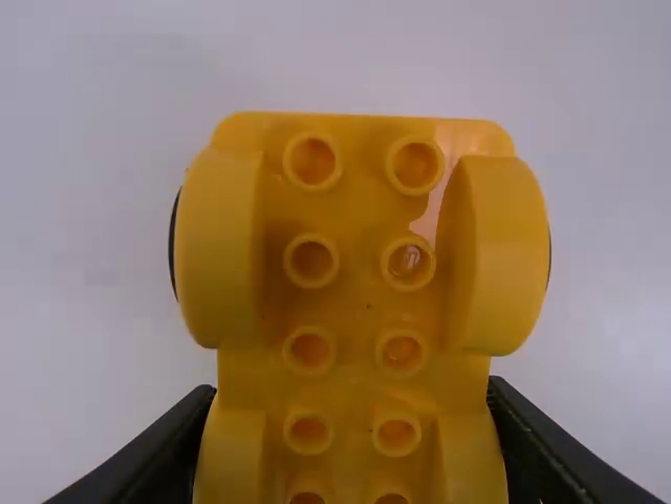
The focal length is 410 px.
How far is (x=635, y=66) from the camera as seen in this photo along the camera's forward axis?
156 millimetres

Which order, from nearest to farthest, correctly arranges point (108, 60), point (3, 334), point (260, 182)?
point (260, 182)
point (108, 60)
point (3, 334)

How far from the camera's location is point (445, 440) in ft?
0.241

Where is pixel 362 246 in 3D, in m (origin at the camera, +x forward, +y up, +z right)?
(0.070, 0.002, 0.003)

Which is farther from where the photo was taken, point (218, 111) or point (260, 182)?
point (218, 111)

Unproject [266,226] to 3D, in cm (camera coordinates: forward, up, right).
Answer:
(6.9, 0.5, -1.3)

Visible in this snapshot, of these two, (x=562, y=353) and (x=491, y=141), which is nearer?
(x=491, y=141)

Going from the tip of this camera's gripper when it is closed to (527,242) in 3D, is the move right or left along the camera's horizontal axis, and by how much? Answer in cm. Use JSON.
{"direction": "right", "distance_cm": 2.8}

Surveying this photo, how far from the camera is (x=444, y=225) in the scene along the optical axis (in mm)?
70

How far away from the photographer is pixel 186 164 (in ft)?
0.525

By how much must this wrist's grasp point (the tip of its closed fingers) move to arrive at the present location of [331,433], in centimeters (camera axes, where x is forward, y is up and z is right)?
(-1.8, 0.1, -0.3)

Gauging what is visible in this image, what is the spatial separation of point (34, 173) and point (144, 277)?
5.8 cm

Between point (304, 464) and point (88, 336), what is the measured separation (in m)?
0.138

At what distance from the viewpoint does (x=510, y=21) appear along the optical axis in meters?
0.152

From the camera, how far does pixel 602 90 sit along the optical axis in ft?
0.515

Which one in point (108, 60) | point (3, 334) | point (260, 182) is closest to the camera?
point (260, 182)

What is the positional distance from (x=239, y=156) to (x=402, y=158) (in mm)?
26

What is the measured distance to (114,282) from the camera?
0.169m

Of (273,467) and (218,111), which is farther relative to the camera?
(218,111)

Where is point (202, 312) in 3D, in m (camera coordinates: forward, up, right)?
(0.067, -0.009, -0.023)

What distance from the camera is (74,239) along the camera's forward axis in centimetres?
16.5

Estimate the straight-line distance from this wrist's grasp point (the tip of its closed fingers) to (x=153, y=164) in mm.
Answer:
122

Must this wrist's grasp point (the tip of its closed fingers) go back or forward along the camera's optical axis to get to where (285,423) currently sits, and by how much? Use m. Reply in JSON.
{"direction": "back", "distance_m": 0.019}

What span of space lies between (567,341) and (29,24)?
0.247m

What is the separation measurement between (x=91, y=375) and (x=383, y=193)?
17.1cm

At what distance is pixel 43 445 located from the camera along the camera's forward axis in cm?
18.3

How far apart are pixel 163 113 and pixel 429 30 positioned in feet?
0.347
